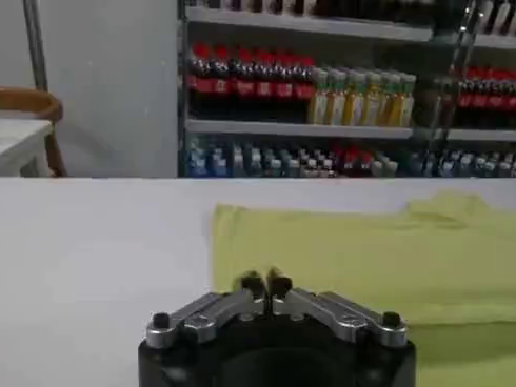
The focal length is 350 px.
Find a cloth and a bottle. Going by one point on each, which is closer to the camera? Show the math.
Cloth: pixel (455, 262), depth ≈ 37.7 cm
Bottle: pixel (373, 97), depth ≈ 131.8 cm
Compare the depths: 37.7 < 131.8
Closer to the camera: cloth
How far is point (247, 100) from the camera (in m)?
1.258
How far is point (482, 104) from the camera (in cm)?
142.4
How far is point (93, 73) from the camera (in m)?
1.637
